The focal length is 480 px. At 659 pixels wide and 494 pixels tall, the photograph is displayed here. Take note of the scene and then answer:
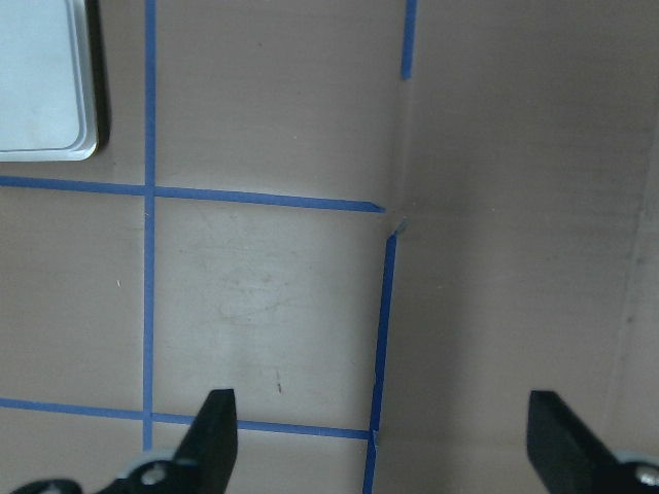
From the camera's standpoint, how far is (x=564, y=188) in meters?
0.46

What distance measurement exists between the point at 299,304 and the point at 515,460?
281mm

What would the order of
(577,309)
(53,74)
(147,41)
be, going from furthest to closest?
(577,309)
(147,41)
(53,74)

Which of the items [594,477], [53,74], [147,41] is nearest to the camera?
[594,477]

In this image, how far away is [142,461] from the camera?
50.8cm

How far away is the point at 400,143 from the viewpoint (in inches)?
17.91

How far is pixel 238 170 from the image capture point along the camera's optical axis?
1.512 feet

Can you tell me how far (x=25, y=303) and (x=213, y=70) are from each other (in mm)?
302

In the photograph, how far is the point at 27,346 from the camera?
49.0 cm

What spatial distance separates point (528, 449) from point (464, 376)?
357 millimetres

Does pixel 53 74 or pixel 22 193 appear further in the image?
pixel 22 193

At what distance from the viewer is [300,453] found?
0.50 m

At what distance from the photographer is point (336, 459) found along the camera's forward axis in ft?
1.65

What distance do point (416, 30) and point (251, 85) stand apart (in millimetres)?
161

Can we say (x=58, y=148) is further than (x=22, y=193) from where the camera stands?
No

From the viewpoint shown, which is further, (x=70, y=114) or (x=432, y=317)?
(x=432, y=317)

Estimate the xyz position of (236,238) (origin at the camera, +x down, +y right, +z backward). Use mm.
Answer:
(-11, -95, -471)

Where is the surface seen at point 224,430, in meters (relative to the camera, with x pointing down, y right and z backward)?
(0.051, -0.030, -0.134)

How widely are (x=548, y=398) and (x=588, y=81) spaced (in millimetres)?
407

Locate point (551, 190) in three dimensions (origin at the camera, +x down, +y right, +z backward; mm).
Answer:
(-56, 211, -459)

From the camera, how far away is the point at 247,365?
49.0 centimetres

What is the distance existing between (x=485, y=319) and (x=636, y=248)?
0.16 meters

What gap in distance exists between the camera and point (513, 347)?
48.3 centimetres
